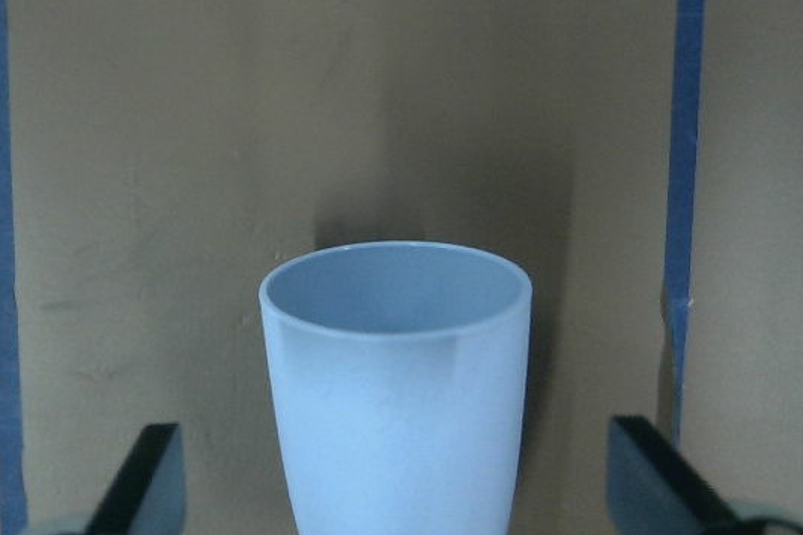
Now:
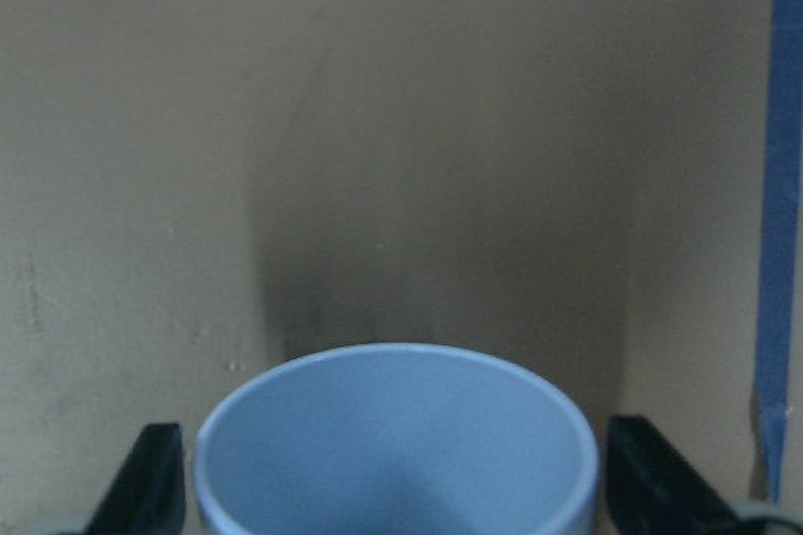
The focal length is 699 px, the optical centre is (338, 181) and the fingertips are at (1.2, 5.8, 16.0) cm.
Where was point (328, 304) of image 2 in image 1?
[349, 214]
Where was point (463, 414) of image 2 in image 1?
[445, 289]
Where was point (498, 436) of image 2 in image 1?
[467, 306]
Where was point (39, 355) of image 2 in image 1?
[137, 243]
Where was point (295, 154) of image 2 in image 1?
[327, 101]
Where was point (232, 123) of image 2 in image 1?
[281, 78]
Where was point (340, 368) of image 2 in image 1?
[357, 254]
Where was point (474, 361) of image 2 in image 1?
[453, 250]
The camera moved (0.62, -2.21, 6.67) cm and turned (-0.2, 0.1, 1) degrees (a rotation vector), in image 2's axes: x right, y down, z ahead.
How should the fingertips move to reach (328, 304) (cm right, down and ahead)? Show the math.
Same point in image 1: (349, 214)
Lens distortion: small
Corrected for the turn = (349, 214) rotated by (0.2, -0.1, -1) degrees = (348, 211)
Disparity in y = 211 - 304 = -93 px
Pixels from centre = 211 - 181 = 30 px
Depth = (focal length · move down - pixels from centre · move ahead) / disparity = (699 · (-2.21) - 30 · 6.67) / (-93) = (-1544.79 - 200.1) / (-93) = -1744.89 / (-93) = 18.8 cm
Right of the camera = (x - centre x) · depth / focal length = (328 - 338) · 18.8 / 699 = -0.3 cm
Down from the camera = (y - centre y) · depth / focal length = (304 - 181) · 18.8 / 699 = 3.3 cm
Offset = (right, down, depth) - fingertips = (-0.3, 3.3, 18.8) - (1.2, 5.8, 16.0) = (-1.5, -2.5, 2.8) cm
Between the fingers? no
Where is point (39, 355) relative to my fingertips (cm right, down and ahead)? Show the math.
Same point in image 1: (137, 243)
Lens distortion: small
Corrected for the turn = (137, 243) rotated by (0.2, -0.1, -1) degrees = (137, 244)
Disparity in y = 244 - 355 = -111 px
Pixels from centre = 244 - 181 = 63 px
Depth = (focal length · move down - pixels from centre · move ahead) / disparity = (699 · (-2.21) - 63 · 6.67) / (-111) = (-1544.79 - 420.21) / (-111) = -1965 / (-111) = 17.7 cm
Right of the camera = (x - centre x) · depth / focal length = (39 - 338) · 17.7 / 699 = -7.6 cm
Down from the camera = (y - centre y) · depth / focal length = (355 - 181) · 17.7 / 699 = 4.4 cm
Offset = (right, down, depth) - fingertips = (-7.6, 4.4, 17.7) - (1.2, 5.8, 16.0) = (-8.8, -1.4, 1.7) cm
Between the fingers? no
